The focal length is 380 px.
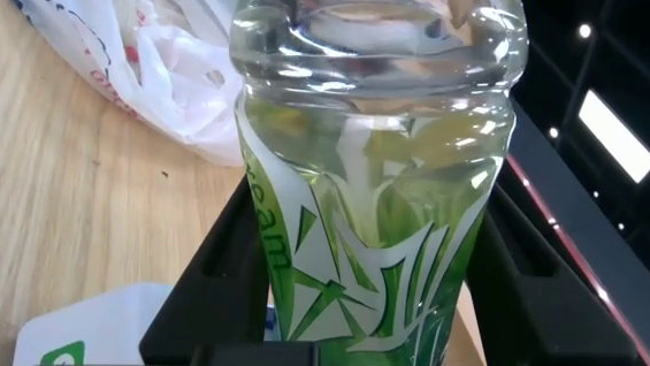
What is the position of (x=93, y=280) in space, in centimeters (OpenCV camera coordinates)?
(-11.8, 5.0, 19.5)

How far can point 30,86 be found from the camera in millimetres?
215

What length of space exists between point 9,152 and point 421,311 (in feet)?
0.675

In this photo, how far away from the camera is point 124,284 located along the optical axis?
0.693 feet

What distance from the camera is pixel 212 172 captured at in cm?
37.2

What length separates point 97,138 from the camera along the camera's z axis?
0.244m

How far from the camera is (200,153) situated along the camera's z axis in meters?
0.334

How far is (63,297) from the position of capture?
177 millimetres

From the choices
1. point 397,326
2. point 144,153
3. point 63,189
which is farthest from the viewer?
point 144,153

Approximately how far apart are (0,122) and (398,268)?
0.693 feet

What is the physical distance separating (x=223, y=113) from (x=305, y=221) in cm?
25.6

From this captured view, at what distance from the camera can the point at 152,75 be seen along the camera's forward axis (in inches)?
11.60

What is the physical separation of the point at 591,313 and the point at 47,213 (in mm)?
223

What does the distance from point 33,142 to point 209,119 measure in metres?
0.118

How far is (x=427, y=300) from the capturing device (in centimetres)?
8.9

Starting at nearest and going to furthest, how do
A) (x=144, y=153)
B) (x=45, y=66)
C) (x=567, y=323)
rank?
1. (x=567, y=323)
2. (x=45, y=66)
3. (x=144, y=153)

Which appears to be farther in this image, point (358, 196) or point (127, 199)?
point (127, 199)

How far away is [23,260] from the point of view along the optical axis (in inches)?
6.64

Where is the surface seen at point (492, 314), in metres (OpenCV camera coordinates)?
(0.039, 0.030, 0.086)

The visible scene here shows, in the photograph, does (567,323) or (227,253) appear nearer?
(567,323)

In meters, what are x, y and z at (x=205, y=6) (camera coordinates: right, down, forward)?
(-0.145, -0.215, 0.459)

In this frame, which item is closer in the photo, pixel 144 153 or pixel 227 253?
pixel 227 253
